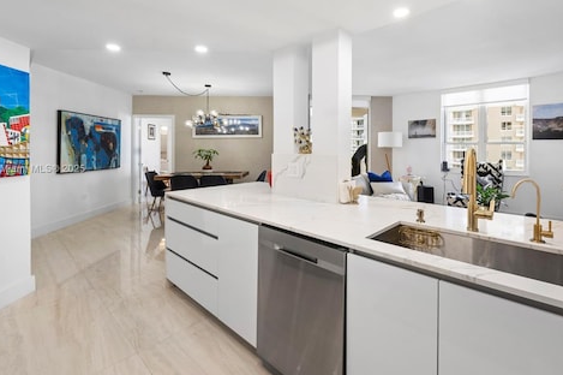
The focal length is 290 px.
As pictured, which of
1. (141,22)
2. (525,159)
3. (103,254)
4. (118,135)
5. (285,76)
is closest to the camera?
(141,22)

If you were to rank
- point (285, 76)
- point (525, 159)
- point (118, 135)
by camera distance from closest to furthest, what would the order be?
point (285, 76) → point (525, 159) → point (118, 135)

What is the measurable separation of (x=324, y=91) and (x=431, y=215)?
121 cm

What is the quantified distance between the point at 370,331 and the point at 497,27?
121 inches

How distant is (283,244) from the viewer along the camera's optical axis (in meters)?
1.53

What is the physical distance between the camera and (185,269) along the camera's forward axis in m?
2.46

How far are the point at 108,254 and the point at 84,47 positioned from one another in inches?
88.8

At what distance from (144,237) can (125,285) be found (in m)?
1.63

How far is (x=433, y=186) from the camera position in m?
5.84

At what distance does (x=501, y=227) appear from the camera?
4.40 ft

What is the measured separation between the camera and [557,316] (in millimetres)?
713

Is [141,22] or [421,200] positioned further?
[421,200]

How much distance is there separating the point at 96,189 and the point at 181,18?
15.0 ft

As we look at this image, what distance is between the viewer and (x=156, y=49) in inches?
111

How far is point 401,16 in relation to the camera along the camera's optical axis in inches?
73.5

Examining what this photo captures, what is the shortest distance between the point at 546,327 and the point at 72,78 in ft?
20.3

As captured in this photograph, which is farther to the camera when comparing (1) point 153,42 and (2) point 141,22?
(1) point 153,42

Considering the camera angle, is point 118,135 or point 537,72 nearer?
point 537,72

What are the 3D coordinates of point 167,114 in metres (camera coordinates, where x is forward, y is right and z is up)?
(6.63, -2.42, 1.62)

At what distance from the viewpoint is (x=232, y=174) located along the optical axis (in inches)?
242

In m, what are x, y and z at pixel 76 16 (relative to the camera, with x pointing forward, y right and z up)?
(2.16, -1.41, 1.21)

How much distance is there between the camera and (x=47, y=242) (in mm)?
4309

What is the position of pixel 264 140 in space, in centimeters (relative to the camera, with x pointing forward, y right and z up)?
(674, -33, 112)
